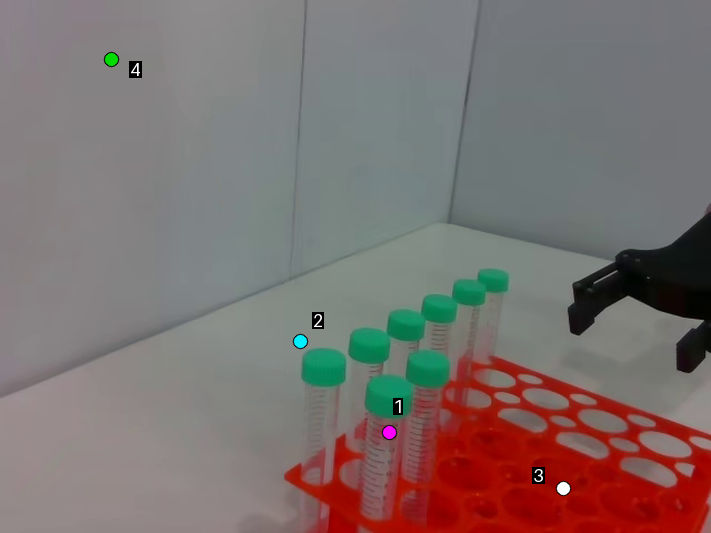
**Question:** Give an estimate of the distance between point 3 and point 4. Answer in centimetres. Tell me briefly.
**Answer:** About 40.0 centimetres apart.

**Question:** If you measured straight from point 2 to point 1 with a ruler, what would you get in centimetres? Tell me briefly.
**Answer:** Straight line: 30.9 centimetres.

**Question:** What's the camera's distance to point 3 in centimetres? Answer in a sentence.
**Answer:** I'd estimate 35.0 centimetres.

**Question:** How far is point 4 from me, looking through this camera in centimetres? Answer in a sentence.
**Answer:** The depth is 47.9 centimetres.

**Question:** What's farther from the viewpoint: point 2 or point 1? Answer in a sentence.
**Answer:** Point 2 sits farther back.

